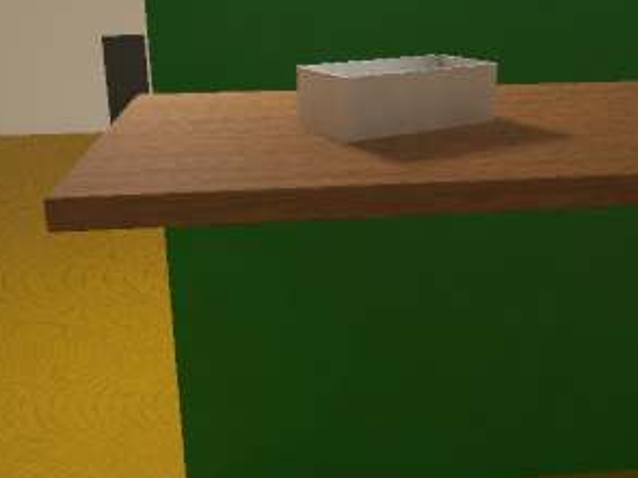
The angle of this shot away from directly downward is 70°.
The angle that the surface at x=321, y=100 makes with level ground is 90°.
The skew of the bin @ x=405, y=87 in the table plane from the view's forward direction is 62°.
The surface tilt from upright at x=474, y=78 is 1°.
